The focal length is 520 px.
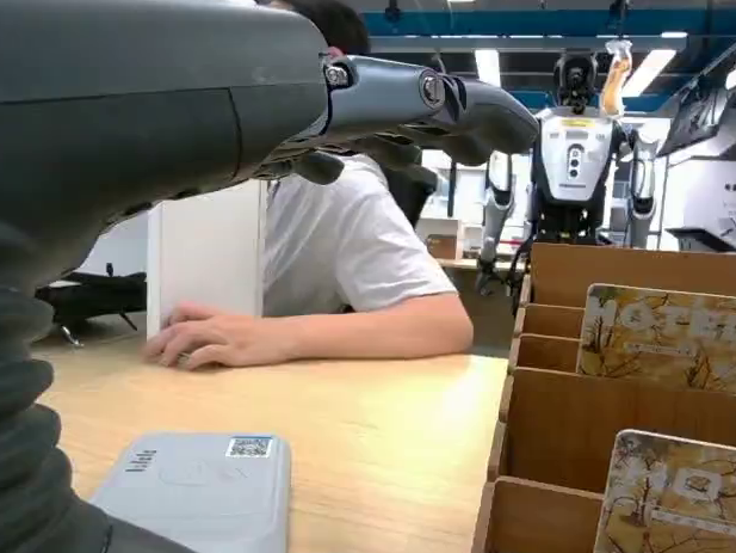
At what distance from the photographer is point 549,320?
0.213 meters

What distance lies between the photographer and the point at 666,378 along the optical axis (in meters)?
0.162

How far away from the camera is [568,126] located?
48.80 inches

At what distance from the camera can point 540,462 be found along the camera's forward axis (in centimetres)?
17.9

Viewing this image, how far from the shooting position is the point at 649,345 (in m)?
0.160

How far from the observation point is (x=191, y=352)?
48.8 cm

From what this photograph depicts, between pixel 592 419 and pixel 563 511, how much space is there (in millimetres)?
44

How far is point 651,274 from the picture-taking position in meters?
0.213

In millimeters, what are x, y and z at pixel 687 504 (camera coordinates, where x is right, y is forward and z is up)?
(69, 107, -49)

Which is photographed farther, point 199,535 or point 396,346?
point 396,346

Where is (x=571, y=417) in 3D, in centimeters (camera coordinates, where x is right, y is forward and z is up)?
(7.0, 17.3, -4.8)

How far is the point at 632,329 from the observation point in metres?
0.159

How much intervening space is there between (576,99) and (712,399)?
1.297 metres

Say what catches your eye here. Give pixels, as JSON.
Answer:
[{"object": "QR sticker", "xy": [249, 447]}]

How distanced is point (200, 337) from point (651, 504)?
0.435 meters

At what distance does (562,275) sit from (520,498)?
11.6 centimetres
